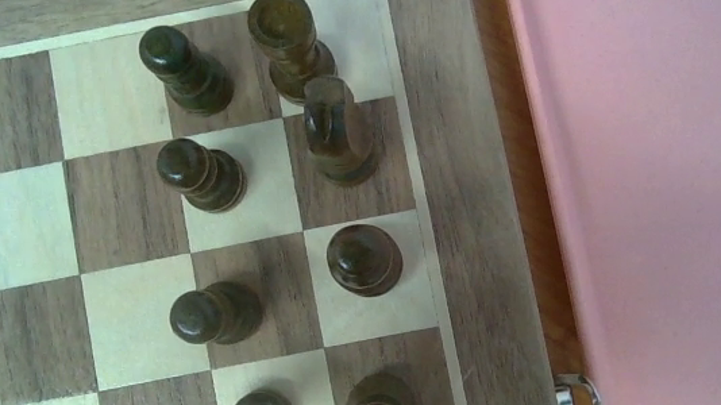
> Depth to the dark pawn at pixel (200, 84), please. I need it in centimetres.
12.7 centimetres
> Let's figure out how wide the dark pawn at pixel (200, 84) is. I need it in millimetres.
12 millimetres
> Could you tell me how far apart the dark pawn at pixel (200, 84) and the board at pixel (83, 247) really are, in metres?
0.053 metres
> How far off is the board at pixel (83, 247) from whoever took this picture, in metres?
0.137 metres
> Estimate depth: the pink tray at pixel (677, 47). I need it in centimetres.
16.2 centimetres
